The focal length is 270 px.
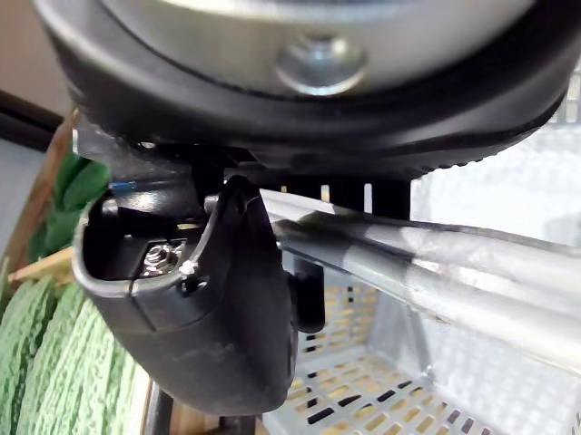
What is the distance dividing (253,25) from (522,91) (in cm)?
5.0

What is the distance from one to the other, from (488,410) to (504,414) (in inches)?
0.47

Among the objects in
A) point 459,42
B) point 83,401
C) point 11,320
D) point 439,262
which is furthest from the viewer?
point 11,320

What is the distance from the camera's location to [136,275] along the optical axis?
0.178 ft

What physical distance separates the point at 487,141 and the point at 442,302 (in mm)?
38

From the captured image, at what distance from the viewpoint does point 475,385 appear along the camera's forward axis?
0.842ft

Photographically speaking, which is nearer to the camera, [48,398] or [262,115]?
[262,115]

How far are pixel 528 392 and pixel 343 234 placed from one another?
0.902 ft

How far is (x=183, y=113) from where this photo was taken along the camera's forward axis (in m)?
0.050

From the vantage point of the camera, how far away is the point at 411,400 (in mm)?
261

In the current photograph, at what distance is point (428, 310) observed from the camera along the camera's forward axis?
69 millimetres

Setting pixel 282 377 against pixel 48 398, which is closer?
pixel 282 377

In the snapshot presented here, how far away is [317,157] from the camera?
62mm

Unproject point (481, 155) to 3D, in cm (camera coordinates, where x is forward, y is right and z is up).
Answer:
(6.7, 4.5, 1.6)

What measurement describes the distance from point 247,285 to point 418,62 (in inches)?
2.18

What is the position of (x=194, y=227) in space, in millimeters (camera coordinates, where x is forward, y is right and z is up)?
(63, -23, -1)

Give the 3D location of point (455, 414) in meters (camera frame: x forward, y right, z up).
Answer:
(0.254, 0.147, -0.179)

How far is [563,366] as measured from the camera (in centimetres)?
5.4

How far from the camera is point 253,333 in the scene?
0.064 m

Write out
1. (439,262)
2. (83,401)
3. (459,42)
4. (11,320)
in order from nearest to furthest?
(459,42), (439,262), (83,401), (11,320)

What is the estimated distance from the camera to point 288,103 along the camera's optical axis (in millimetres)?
50

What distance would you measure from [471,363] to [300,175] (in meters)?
0.283

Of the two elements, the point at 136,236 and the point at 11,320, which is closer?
the point at 136,236
